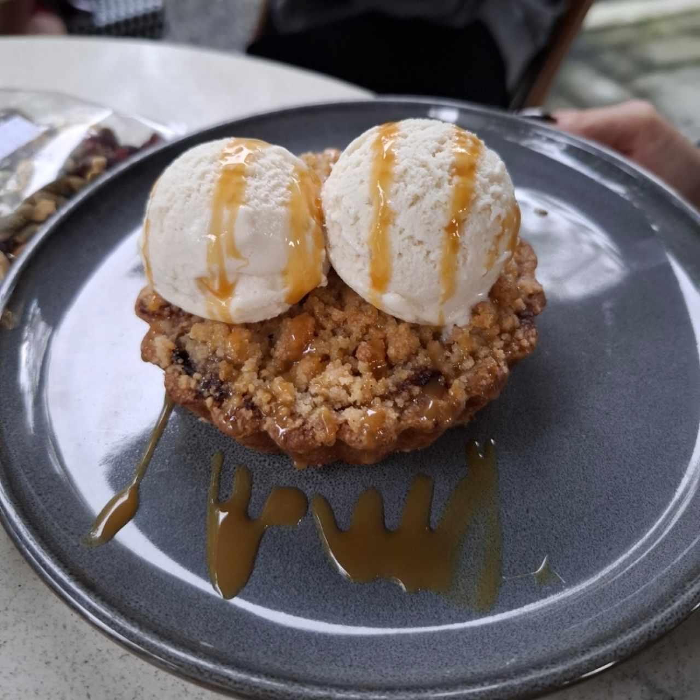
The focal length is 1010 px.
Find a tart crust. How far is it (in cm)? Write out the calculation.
Pixel: (343, 365)
Opposite edges: (167, 379), (534, 349)
Apparent size = √((534 − 167)² + (379 − 349)²) = 368 px
True size ≈ 9.3 cm
Depth = focal length × true size ÷ apparent size = 1010 × 9.3 ÷ 368 = 25.5 cm
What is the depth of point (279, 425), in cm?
24.6
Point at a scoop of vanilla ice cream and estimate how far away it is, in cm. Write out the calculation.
Pixel: (420, 220)
Opposite edges: (387, 124), (455, 324)
Apparent size = √((455 − 387)² + (324 − 124)²) = 211 px
True size ≈ 5.2 cm
Depth = focal length × true size ÷ apparent size = 1010 × 5.2 ÷ 211 = 24.9 cm
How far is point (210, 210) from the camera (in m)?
0.245
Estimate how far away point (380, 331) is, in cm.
26.0
